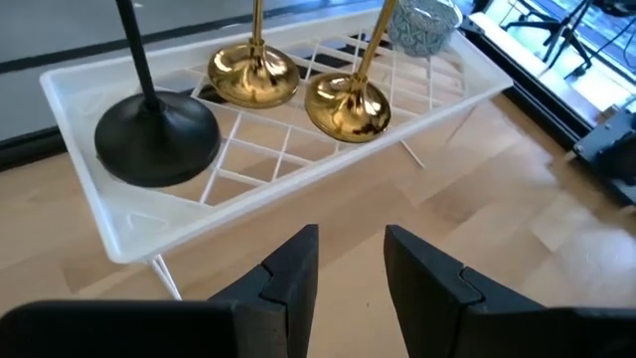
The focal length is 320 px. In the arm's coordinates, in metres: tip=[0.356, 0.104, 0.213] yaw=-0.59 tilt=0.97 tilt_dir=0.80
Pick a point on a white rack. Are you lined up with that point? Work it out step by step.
White rack: at (89, 199)
Going straight down, the gripper lands at: (269, 338)
Error right in the picture ≈ -0.113 m
Error up in the picture ≈ 0.037 m
Picture right, in the arm's axes = (cos(yaw), sin(yaw)) = (cos(-0.59), sin(-0.59)) = (0.831, -0.556)
Picture up, in the arm's axes = (-sin(yaw), cos(yaw)) = (0.556, 0.831)
Move = error right × picture right + error up × picture up = -0.113 × (0.831, -0.556) + 0.037 × (0.556, 0.831) = (-0.073, 0.094) m
Target = tip + move = (0.356, 0.104) + (-0.073, 0.094) = (0.283, 0.198) m
Distance to move = √((-0.073)² + 0.094²) = 0.119 m
Lined up (within 0.02 m)? 0.119 ≥ 0.02, so no
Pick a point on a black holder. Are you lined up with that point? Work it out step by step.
Black holder: at (155, 138)
Going straight down, the gripper lands at: (269, 338)
Error right in the picture ≈ -0.089 m
Error up in the picture ≈ 0.072 m
Picture right, in the arm's axes = (cos(yaw), sin(yaw)) = (cos(-0.59), sin(-0.59)) = (0.831, -0.556)
Picture up, in the arm's axes = (-sin(yaw), cos(yaw)) = (0.556, 0.831)
Move = error right × picture right + error up × picture up = -0.089 × (0.831, -0.556) + 0.072 × (0.556, 0.831) = (-0.034, 0.109) m
Target = tip + move = (0.356, 0.104) + (-0.034, 0.109) = (0.322, 0.213) m
Distance to move = √((-0.034)² + 0.109²) = 0.114 m
Lined up (within 0.02 m)? 0.114 ≥ 0.02, so no
